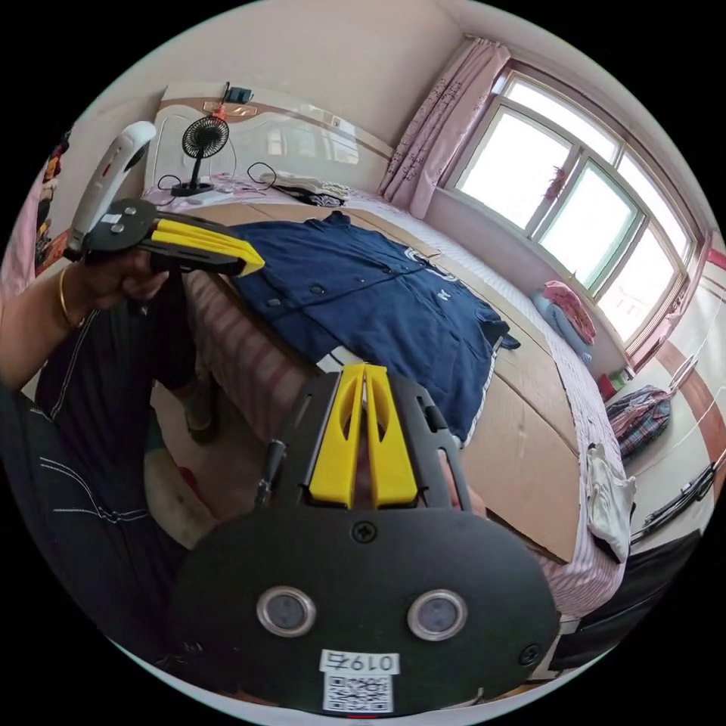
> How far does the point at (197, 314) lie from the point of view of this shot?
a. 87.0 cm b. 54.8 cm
b
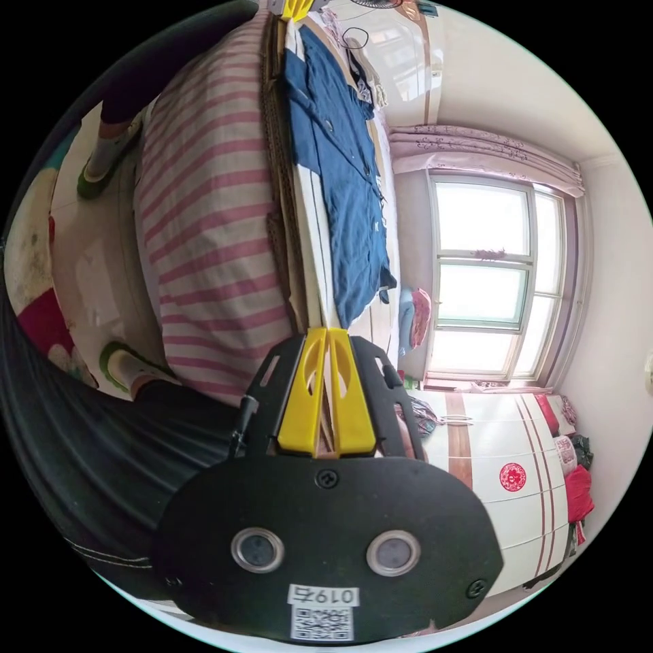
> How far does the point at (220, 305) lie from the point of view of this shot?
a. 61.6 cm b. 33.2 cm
b
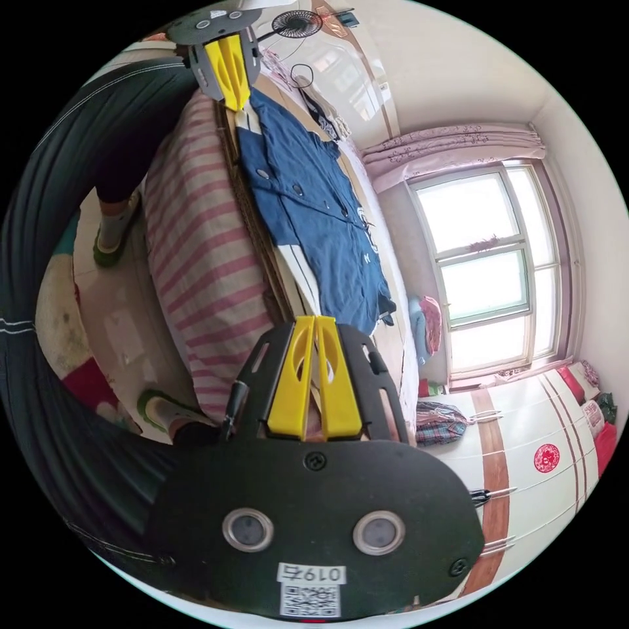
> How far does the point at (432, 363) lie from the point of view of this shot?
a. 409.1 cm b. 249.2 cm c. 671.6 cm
a
